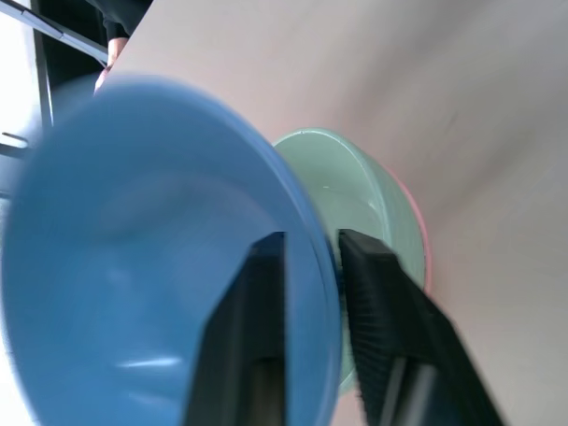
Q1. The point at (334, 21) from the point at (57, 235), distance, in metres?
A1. 0.236

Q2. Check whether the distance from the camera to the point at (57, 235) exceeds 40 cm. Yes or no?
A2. no

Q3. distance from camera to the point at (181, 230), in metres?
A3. 0.146

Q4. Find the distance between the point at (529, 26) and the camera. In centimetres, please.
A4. 19.0

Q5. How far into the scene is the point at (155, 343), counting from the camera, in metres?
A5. 0.150

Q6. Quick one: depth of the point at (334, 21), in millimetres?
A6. 272

